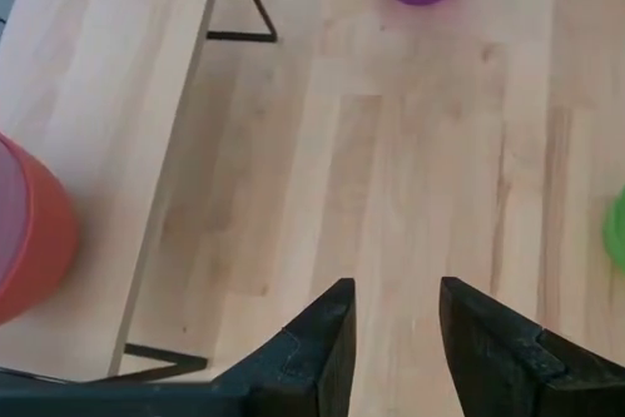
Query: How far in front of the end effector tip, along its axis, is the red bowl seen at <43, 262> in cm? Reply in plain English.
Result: Around 14.0 centimeters to go.
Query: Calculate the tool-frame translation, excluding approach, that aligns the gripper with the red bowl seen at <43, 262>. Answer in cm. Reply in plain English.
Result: It's 22.1 centimeters to the left and 5.7 centimeters down in the gripper's frame.
